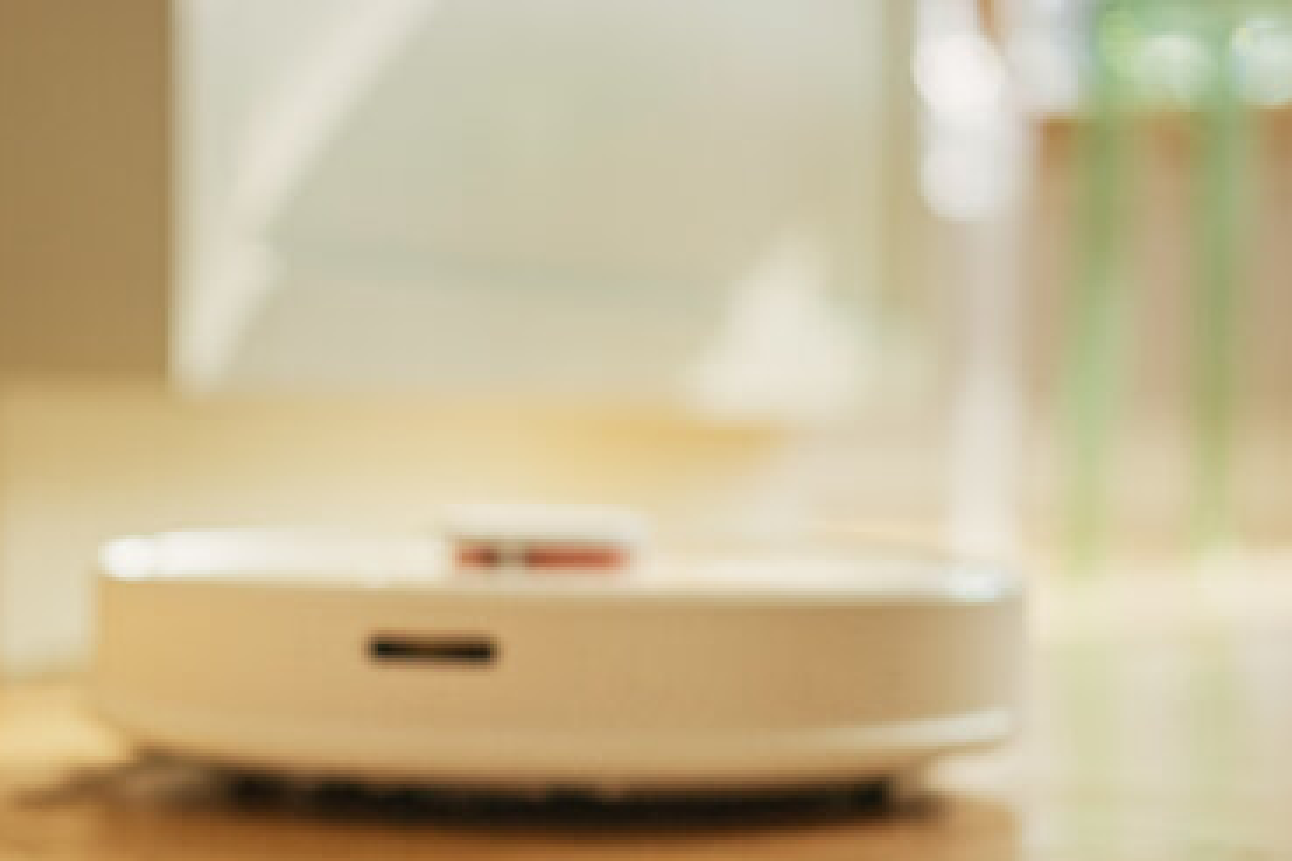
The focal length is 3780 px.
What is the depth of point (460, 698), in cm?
141.4
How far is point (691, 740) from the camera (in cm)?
140.5
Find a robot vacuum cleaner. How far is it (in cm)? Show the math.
Location: (547, 656)
Edge pixels: (99, 649), (1017, 670)
Span in pixels = sqrt((1017 - 99)**2 + (670 - 649)**2) = 918 px
True span ~ 34.5 cm
Depth = focal length * true span / span in pixels = 3780 * 34.5 / 918 = 142.1 cm
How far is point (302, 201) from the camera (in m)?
1.855
